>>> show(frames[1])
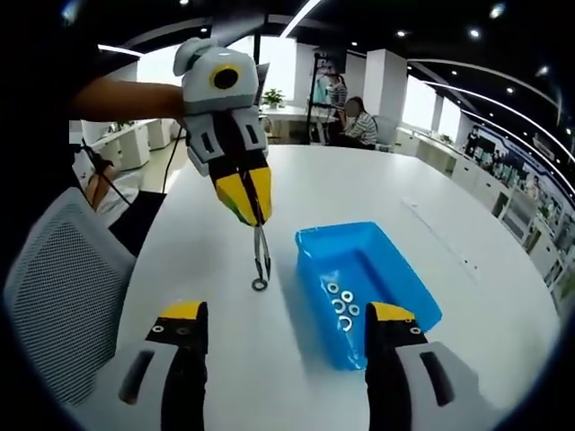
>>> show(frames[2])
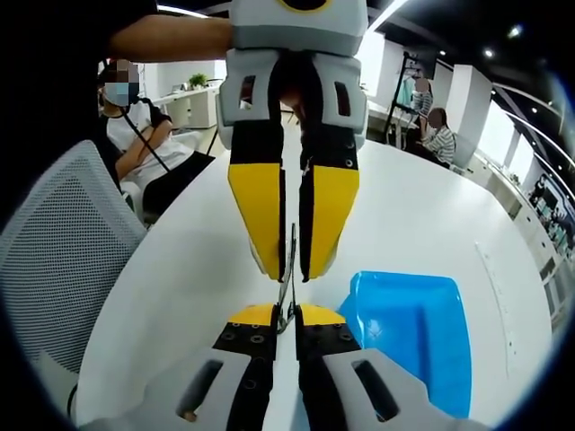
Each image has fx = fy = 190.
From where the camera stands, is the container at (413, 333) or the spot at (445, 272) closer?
The container at (413, 333).
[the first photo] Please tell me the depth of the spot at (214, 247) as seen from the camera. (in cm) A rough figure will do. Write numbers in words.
Twenty-seven centimetres.
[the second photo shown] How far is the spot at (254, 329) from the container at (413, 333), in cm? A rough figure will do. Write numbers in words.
Seventeen centimetres.
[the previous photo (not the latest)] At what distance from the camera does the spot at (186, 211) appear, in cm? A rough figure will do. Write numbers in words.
Thirty-three centimetres.
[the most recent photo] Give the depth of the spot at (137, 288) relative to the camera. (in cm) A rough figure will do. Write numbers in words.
Fifteen centimetres.
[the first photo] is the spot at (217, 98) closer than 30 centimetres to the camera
Yes.
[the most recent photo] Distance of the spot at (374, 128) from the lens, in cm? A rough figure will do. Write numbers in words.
Two hundred twenty-three centimetres.
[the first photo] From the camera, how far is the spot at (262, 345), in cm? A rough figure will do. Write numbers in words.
Sixteen centimetres.
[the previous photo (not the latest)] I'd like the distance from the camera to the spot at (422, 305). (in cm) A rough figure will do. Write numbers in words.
Sixteen centimetres.
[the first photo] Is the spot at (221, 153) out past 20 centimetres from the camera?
No.
